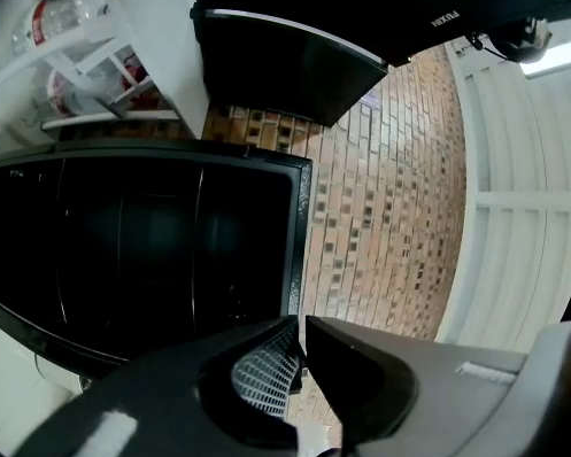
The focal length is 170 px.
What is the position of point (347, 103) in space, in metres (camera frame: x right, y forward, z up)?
(0.195, 0.479, 0.416)

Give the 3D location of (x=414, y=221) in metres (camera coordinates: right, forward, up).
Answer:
(0.712, 0.812, 0.045)

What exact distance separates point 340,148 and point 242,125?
16.26 inches

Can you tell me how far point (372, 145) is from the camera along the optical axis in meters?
0.72

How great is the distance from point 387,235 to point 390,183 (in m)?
0.27

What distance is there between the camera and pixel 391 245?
78.9 centimetres

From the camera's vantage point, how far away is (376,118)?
28.20 inches

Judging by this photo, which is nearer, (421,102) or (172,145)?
(172,145)

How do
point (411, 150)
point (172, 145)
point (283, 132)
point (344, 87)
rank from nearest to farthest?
1. point (172, 145)
2. point (344, 87)
3. point (283, 132)
4. point (411, 150)

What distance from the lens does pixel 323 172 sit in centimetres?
68.4

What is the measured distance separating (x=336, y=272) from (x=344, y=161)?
0.49m

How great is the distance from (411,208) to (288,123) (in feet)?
2.51

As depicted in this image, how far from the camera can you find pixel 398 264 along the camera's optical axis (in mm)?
813

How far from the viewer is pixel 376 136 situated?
0.72m

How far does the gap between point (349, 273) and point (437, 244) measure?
705 millimetres

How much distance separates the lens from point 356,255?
749mm

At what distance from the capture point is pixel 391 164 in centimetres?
75.2

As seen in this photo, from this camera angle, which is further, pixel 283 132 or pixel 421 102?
pixel 421 102

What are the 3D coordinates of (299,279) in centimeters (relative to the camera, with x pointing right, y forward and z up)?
(2.1, 27.3, -8.3)

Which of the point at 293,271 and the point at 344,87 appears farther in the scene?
the point at 344,87

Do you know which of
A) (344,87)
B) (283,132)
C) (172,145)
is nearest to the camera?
(172,145)

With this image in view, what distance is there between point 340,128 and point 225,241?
66.4 centimetres

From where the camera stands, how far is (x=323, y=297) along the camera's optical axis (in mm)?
734
